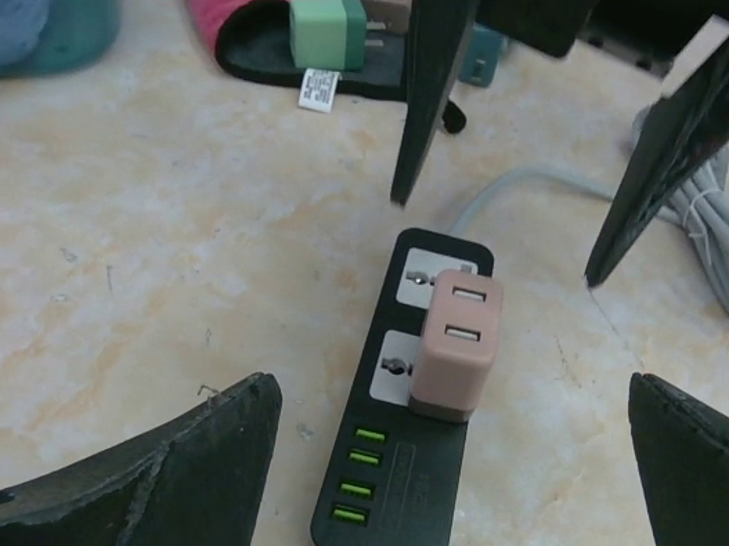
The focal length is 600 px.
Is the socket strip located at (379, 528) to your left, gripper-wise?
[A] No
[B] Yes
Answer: B
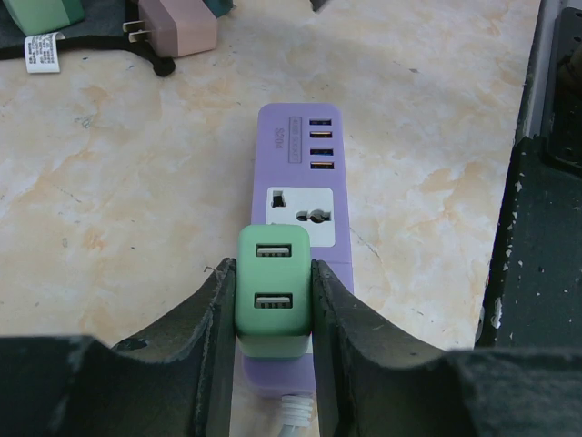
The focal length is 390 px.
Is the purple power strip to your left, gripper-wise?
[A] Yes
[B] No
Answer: B
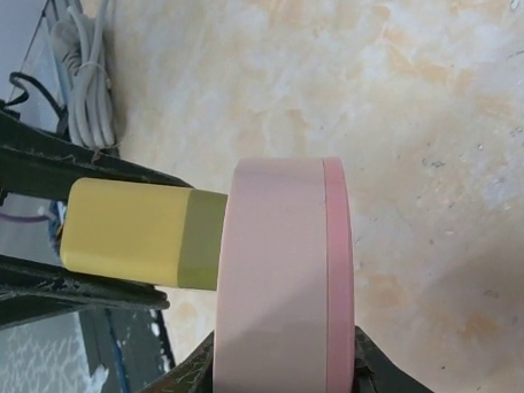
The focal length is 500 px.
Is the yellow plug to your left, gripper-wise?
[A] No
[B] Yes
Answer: B
